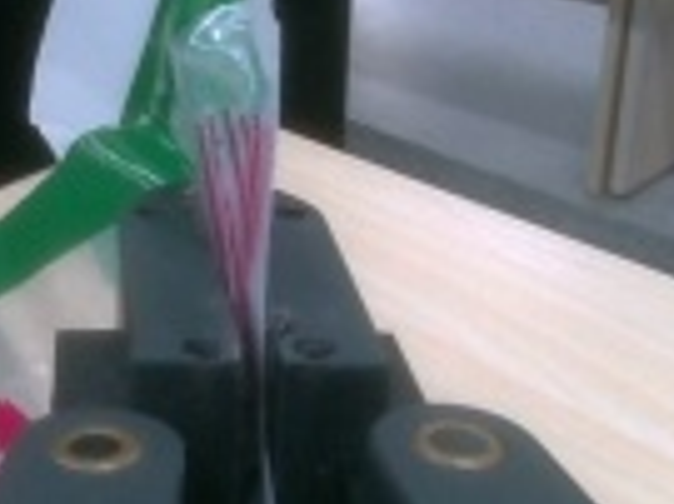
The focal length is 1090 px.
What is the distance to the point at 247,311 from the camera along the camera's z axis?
89mm

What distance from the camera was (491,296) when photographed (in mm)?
556

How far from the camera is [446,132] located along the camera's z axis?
2.29 metres

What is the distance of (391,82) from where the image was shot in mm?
2507

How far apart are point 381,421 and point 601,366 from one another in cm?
44.9

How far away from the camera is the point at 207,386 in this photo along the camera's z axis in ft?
0.26

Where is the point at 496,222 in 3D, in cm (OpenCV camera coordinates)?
(8.2, -1.7, 61.6)

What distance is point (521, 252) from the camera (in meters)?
0.59

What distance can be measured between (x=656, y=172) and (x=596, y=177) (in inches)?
4.93

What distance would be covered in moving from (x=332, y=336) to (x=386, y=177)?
22.75 inches

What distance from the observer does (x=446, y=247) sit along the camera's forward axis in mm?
595

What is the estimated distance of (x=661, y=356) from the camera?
0.52 metres

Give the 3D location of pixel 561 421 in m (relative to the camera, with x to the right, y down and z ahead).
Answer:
(0.088, 0.069, 0.477)

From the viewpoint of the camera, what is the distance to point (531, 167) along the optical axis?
215.5cm

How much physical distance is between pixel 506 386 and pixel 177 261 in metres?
0.41

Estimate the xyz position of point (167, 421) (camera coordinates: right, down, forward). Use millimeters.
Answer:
(-13, 12, 79)
